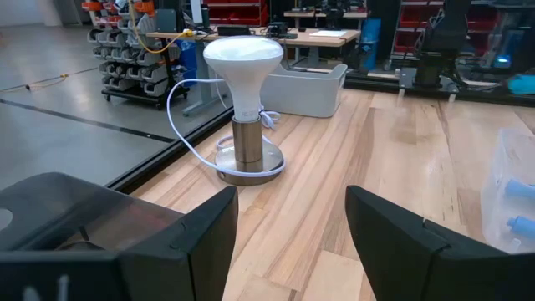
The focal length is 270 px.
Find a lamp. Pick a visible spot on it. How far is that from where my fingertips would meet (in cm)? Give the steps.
Where the fingertips would meet: at (294, 200), depth ~ 11.0 cm
Lamp: at (242, 58), depth ~ 29.2 cm
Ahead = object depth - fingertip depth = 29.2 - 11.0 = 18.2 cm
Right of the fingertips ~ -3.9 cm
Down from the fingertips ~ -12.2 cm
Distance = sqrt(ahead**2 + right**2 + down**2) = sqrt(18.2**2 + (-3.9)**2 + (-12.2)**2) = 22.3 cm
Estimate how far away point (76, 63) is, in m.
4.562
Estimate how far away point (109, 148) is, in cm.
230.0
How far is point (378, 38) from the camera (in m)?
3.637
